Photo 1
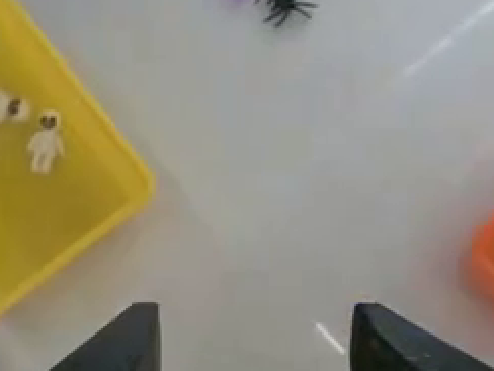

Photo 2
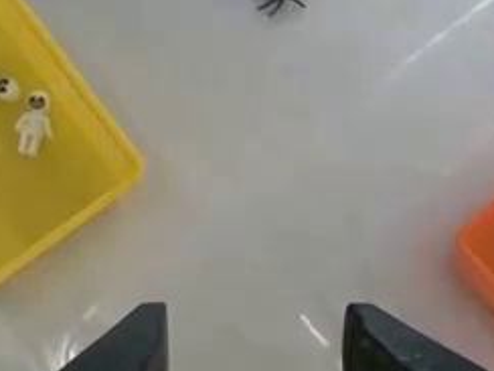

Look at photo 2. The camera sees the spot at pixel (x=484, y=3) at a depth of 0.395 meters.
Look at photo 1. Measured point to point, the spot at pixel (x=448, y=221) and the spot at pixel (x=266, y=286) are 0.106 meters apart.
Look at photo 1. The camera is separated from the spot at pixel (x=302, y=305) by 0.350 meters.
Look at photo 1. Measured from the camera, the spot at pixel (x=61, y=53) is 0.378 meters away.
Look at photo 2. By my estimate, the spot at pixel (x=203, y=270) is 0.349 meters from the camera.
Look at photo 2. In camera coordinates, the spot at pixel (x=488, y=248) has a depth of 0.359 meters.
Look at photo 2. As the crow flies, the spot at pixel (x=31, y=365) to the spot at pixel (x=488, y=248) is 0.250 meters.
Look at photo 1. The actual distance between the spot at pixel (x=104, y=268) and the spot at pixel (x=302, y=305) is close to 0.108 meters.
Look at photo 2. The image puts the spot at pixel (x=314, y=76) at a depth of 0.378 meters.
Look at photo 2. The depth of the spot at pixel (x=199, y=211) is 0.356 meters.
